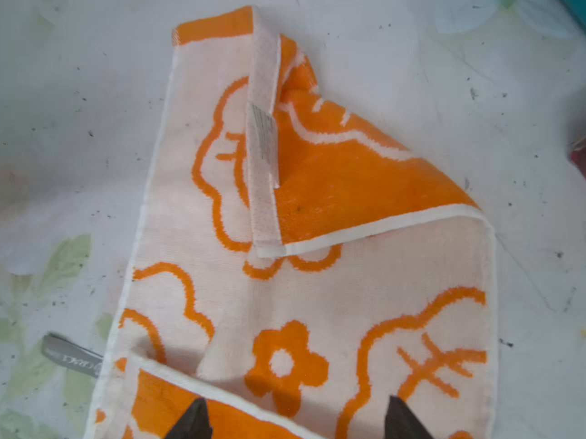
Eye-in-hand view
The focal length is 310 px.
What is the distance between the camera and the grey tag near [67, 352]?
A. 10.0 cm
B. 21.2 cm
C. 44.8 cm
B.
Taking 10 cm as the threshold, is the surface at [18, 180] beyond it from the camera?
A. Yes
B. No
A.
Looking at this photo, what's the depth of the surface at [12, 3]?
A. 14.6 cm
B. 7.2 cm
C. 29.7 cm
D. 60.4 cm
C.
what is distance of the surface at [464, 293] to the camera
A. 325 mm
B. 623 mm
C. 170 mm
C.
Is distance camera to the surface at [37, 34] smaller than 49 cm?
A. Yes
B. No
A.
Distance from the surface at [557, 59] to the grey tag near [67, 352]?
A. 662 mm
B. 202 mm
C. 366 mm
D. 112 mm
C.
